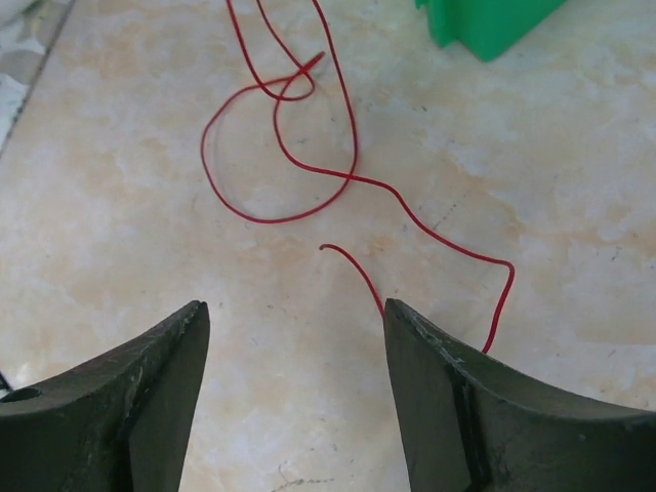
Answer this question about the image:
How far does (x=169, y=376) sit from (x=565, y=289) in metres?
0.163

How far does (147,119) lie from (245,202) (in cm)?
9.4

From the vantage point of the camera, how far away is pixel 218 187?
249 millimetres

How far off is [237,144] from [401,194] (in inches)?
3.89

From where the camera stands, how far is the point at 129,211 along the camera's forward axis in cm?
26.5

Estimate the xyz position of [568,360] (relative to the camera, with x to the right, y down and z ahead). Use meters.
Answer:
(0.099, 0.047, 0.185)

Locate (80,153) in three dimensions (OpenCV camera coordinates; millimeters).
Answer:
(-165, -62, 286)

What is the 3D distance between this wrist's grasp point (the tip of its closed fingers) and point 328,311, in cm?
7.1

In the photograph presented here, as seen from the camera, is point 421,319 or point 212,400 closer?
point 421,319

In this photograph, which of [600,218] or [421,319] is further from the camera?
[600,218]

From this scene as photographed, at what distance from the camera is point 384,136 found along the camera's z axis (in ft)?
0.739

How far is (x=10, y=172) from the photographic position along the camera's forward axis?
304 millimetres

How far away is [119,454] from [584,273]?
18.5 centimetres

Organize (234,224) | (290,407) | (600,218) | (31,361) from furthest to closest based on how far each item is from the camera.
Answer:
(31,361), (234,224), (290,407), (600,218)

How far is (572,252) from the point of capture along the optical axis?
7.55 inches

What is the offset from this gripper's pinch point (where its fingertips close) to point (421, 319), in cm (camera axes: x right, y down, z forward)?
(3.7, -0.1, -2.1)

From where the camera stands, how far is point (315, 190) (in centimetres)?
23.2

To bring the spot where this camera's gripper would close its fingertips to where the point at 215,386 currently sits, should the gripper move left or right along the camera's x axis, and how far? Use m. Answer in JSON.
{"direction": "left", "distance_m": 0.048}

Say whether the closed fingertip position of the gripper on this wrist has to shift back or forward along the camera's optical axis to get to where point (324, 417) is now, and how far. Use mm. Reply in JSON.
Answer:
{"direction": "forward", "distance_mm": 61}

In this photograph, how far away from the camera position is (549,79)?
207 mm

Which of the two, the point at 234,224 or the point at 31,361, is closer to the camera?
the point at 234,224

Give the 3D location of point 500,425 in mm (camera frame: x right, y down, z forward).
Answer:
(25, 26, 65)

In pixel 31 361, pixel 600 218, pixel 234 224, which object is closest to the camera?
pixel 600 218

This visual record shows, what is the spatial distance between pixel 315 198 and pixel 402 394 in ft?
0.418

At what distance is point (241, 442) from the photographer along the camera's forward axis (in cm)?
21.9

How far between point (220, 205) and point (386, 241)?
9.6cm

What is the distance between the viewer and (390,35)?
0.234 m
